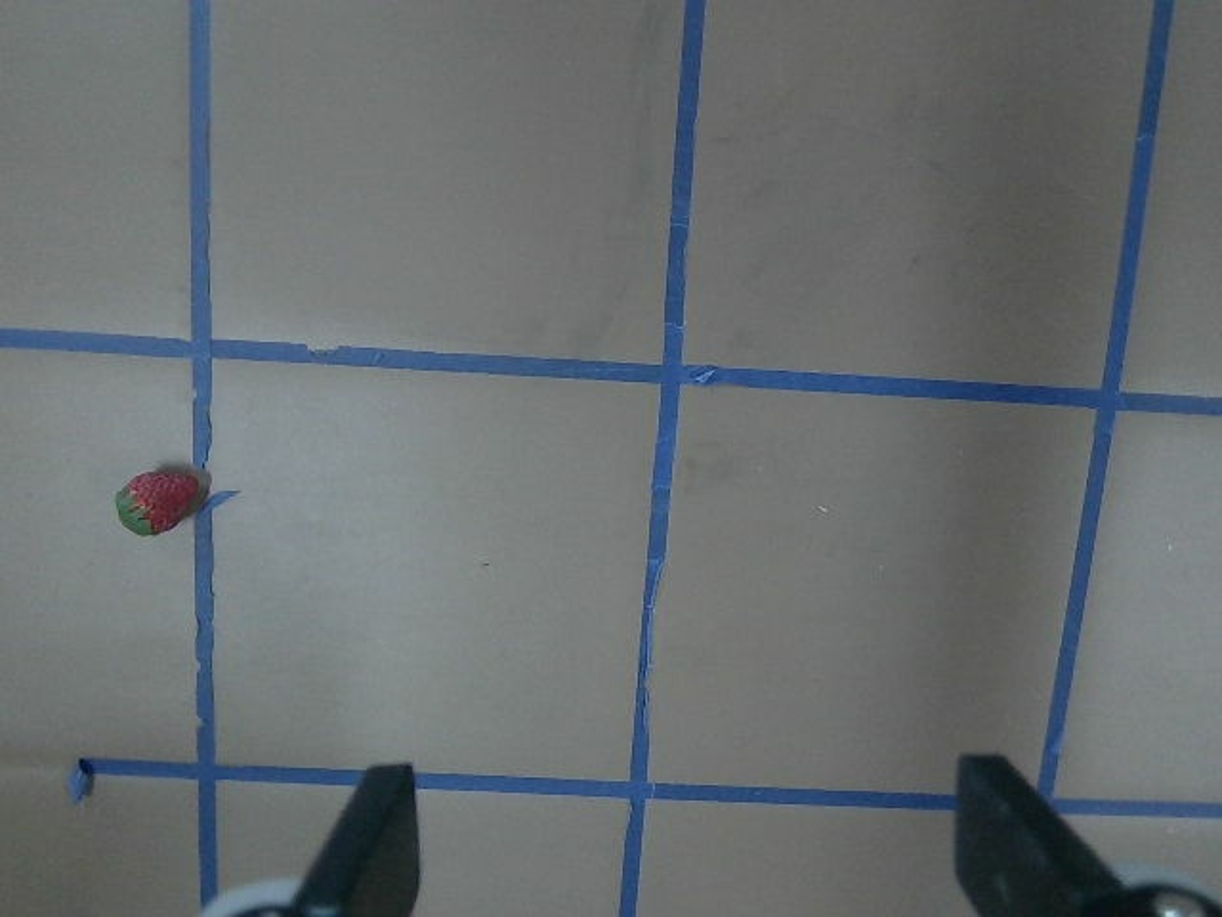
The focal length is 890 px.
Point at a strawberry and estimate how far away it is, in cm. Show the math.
Location: (155, 501)
Opposite edges: (147, 473), (173, 526)
Size in pixels = √((173 − 147)² + (526 − 473)²) = 59 px
Actual size ≈ 3.0 cm
Distance = focal length × actual size ÷ size in pixels = 890 × 3.0 ÷ 59 = 45.3 cm
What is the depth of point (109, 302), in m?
0.452
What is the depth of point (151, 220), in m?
0.447
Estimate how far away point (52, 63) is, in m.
0.434
